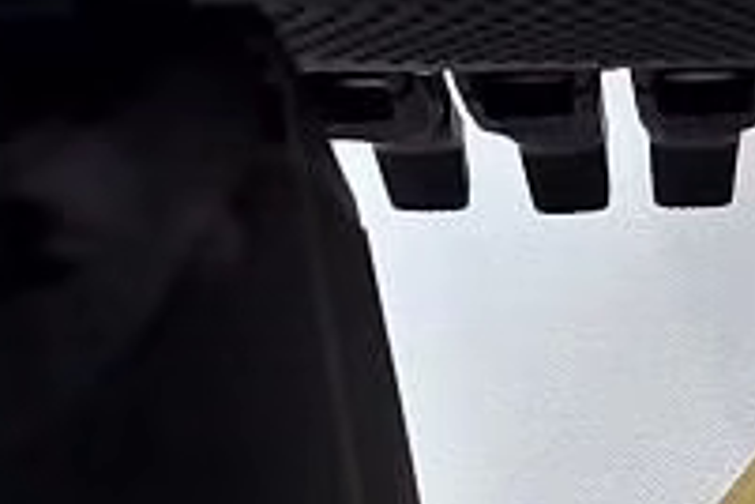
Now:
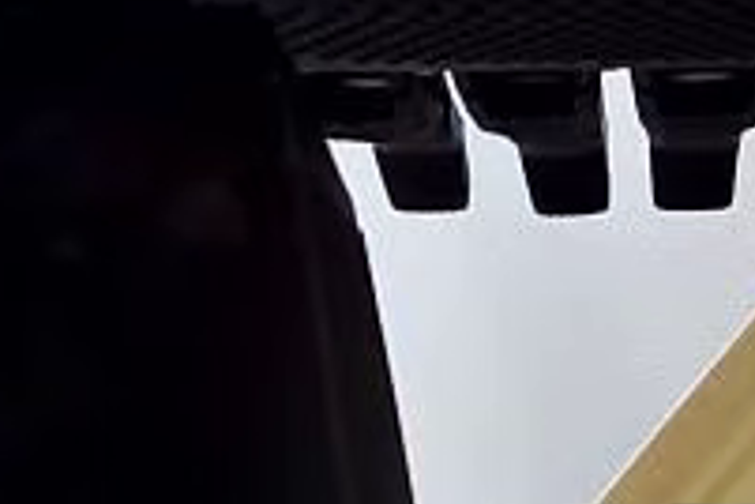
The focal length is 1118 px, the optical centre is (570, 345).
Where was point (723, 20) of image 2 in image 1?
on the gripper
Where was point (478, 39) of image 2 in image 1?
on the gripper
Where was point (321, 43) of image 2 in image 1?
on the gripper
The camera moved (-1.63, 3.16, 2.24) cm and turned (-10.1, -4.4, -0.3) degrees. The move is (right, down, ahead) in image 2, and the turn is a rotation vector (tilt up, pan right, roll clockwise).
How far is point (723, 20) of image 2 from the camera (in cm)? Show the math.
Match in image 1: it moves with the camera, so can't triangulate
Estimated depth: about 7.0 cm
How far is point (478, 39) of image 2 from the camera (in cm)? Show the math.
Match in image 1: it moves with the camera, so can't triangulate
Estimated depth: about 7.0 cm
